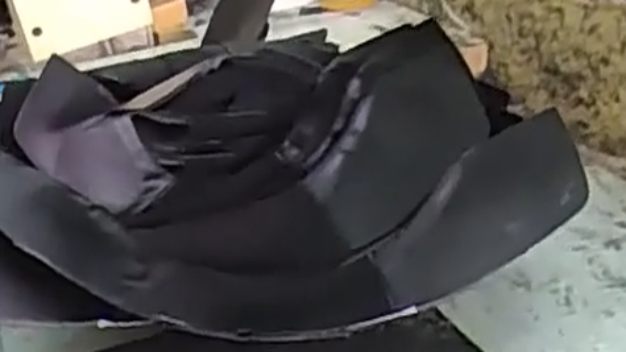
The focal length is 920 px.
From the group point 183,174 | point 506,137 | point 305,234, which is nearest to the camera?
point 506,137

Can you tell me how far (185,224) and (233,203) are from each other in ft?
0.118

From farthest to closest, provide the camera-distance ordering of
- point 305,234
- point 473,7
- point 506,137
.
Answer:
1. point 473,7
2. point 305,234
3. point 506,137

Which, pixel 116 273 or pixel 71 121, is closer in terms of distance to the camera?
pixel 116 273

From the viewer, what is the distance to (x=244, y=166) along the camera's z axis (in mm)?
604

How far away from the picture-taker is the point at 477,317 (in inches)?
22.00

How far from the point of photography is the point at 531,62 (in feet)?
2.669

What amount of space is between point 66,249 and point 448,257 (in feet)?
0.646

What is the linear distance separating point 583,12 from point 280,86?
0.247 metres

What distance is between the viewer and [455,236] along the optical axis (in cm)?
46.2

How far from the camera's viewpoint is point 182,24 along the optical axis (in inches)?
39.81

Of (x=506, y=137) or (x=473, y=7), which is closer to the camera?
(x=506, y=137)

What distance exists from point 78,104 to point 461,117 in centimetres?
22.6

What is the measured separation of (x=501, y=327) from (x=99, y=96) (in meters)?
0.278

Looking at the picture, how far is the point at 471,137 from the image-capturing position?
49.2 centimetres

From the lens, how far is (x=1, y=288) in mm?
482

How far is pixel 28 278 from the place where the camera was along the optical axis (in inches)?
18.90

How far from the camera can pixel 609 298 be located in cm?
56.6

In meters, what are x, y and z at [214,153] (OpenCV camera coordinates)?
(-0.066, -0.015, 0.613)

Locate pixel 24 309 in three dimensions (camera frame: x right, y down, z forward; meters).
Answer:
(-0.157, 0.073, 0.484)

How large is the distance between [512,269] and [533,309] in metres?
0.039

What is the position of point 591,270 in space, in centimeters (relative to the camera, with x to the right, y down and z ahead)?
(16.8, 5.8, 59.2)
